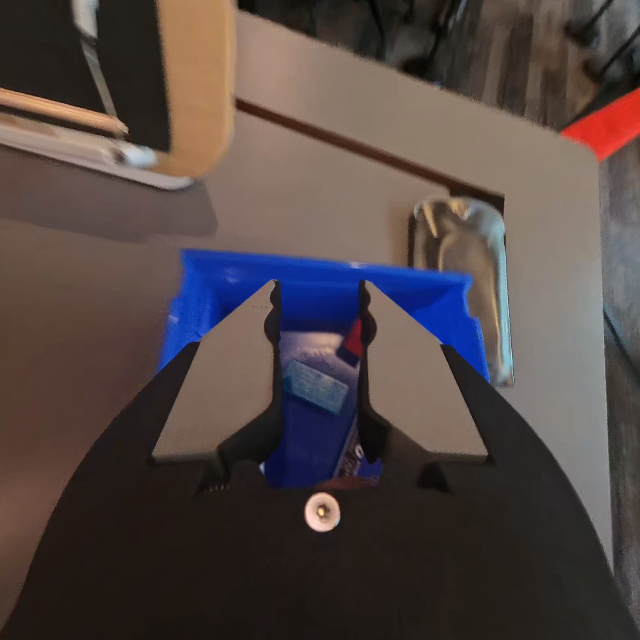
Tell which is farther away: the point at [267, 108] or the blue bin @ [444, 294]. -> The point at [267, 108] is further.
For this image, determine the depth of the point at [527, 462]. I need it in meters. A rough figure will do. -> It's 0.06 m away.
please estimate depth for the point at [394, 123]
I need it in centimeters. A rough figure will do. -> Close to 40 cm.
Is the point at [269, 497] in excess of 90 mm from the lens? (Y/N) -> N
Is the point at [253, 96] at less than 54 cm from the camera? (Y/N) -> Y
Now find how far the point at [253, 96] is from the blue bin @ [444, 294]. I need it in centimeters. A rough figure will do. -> It comes to 36 cm.
